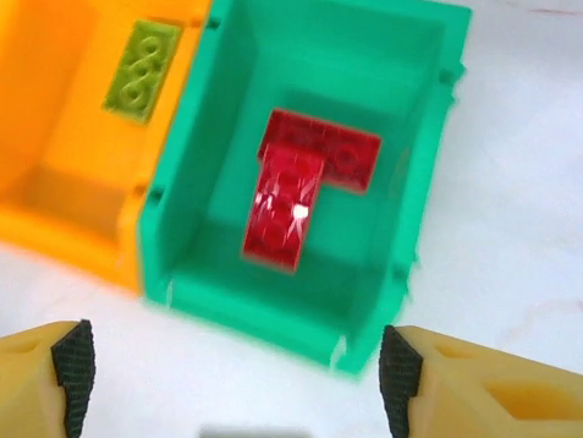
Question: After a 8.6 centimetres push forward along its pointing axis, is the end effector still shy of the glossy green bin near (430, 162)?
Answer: yes

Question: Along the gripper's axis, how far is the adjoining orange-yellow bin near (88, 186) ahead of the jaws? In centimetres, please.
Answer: approx. 20.8 centimetres

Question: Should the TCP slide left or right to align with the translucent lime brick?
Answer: left

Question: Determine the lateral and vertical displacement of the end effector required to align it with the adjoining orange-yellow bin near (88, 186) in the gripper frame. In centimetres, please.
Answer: left: 9.7 centimetres / down: 7.7 centimetres

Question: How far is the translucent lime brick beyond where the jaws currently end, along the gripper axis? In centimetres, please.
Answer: approx. 23.1 centimetres

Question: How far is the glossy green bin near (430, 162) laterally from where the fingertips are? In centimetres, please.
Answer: right: 8.4 centimetres

